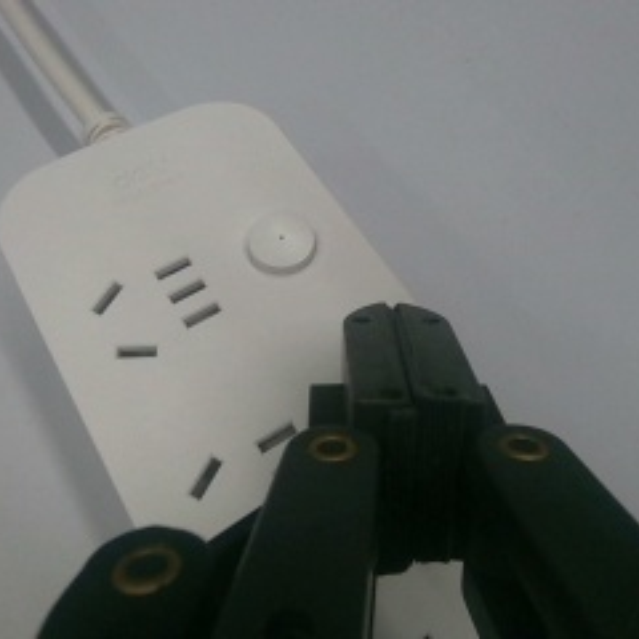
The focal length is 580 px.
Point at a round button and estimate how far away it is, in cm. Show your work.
Position in the image: (280, 246)
Endpoints: (246, 243), (315, 243)
Apparent span = 315 - 246 = 69 px
Real span ~ 1.5 cm
Distance from the camera = focal length * real span / apparent span = 580 * 1.5 / 69 = 12.6 cm
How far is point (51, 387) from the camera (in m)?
0.140
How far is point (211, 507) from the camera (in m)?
0.100
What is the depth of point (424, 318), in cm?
9.3
